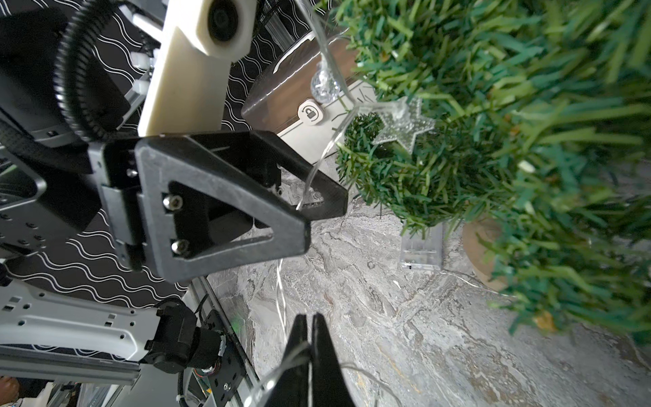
Question: Tell me the distance from the camera to point 355,295.
Answer: Around 36.0 centimetres.

Question: Let me know the depth of point 194,393.
Answer: Its depth is about 44.3 centimetres.

Question: How far away from the viewer does point 575,218 sit?
Answer: It's 7.1 centimetres away.

Question: Distance of point 400,150 from the lens?
Answer: Its depth is about 12.4 centimetres.

